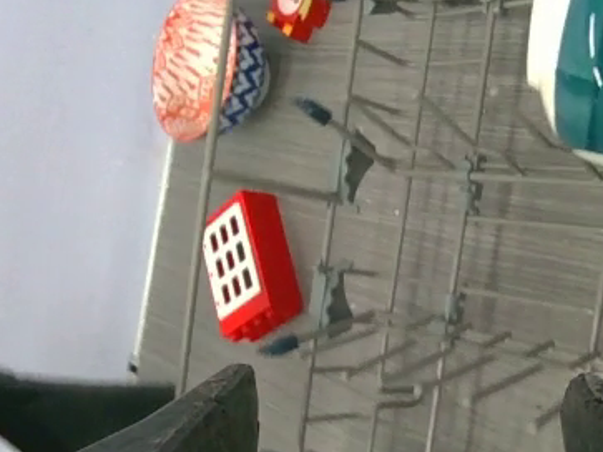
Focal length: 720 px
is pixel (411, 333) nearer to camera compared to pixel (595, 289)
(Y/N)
N.
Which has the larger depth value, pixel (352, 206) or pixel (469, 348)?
Pixel (352, 206).
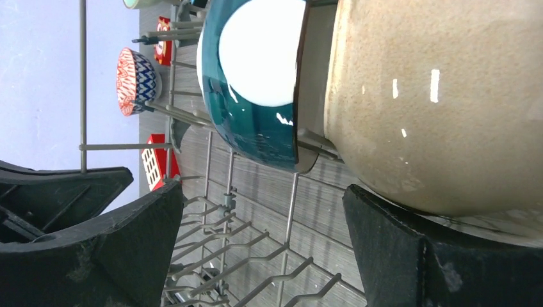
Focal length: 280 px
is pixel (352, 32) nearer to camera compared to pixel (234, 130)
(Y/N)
Y.
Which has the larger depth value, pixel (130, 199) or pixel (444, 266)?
Pixel (130, 199).
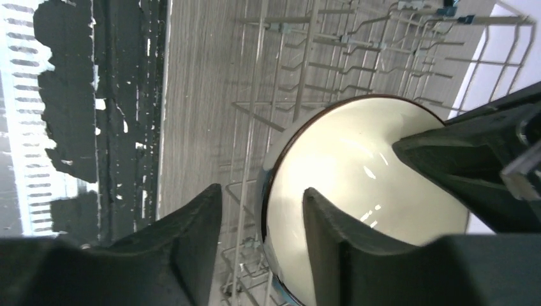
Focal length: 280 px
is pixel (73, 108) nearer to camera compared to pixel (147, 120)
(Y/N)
Y.
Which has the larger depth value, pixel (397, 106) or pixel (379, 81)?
Pixel (379, 81).
